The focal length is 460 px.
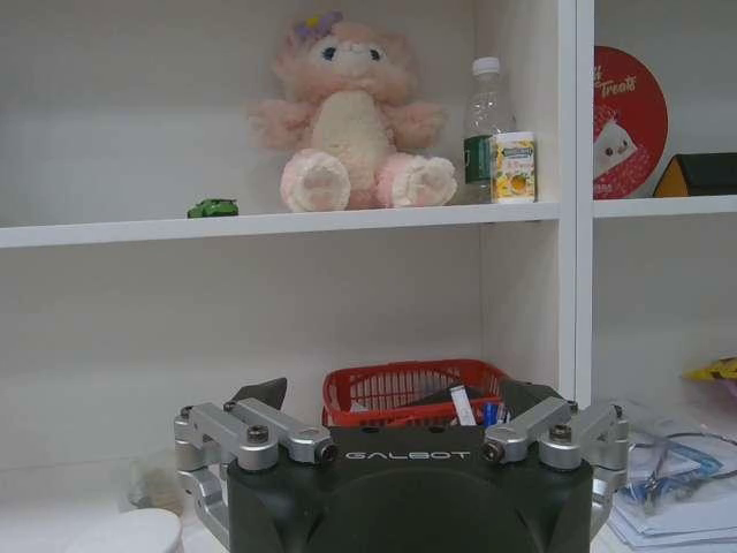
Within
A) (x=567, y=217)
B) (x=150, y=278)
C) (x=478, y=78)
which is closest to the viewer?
(x=567, y=217)

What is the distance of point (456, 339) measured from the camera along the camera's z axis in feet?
2.397

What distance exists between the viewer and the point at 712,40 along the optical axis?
0.720 meters

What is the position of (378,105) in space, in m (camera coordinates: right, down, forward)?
(0.010, -0.229, 0.581)

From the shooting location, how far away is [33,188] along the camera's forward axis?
63.5 cm

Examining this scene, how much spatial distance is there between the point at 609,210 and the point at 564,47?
0.173 metres

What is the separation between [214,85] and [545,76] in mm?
444

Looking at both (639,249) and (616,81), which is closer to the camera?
(616,81)

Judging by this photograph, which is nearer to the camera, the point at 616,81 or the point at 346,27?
the point at 346,27

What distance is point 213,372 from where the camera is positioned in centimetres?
69.2

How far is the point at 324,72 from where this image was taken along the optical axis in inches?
22.20

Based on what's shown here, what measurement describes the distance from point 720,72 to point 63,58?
3.262ft

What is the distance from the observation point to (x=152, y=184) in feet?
2.136

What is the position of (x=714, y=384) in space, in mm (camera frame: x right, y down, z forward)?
(603, 176, 789)

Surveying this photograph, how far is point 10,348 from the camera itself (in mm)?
656

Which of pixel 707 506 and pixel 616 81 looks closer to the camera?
pixel 707 506

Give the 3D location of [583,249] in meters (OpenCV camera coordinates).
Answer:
(0.226, -0.037, 0.481)

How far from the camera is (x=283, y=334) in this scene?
2.289ft

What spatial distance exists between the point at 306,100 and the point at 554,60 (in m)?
0.297

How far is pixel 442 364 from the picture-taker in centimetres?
72.0

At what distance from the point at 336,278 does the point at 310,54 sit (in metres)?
0.310

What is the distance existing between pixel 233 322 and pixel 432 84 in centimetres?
46.5

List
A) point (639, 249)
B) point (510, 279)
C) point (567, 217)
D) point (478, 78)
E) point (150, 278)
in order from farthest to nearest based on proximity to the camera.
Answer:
point (639, 249) > point (150, 278) > point (510, 279) > point (478, 78) > point (567, 217)
